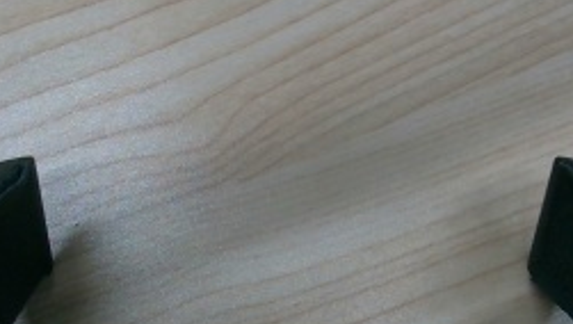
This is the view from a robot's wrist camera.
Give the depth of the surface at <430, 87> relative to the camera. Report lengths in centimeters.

It's about 12.5 centimeters away.

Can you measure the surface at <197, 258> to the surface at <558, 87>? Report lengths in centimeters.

Roughly 9.7 centimeters.

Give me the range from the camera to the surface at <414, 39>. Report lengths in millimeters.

It's about 130 millimeters away.

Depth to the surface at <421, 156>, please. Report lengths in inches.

About 4.6 inches.

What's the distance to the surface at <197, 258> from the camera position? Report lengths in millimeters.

Approximately 103 millimeters.

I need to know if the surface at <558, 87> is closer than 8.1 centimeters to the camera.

No.

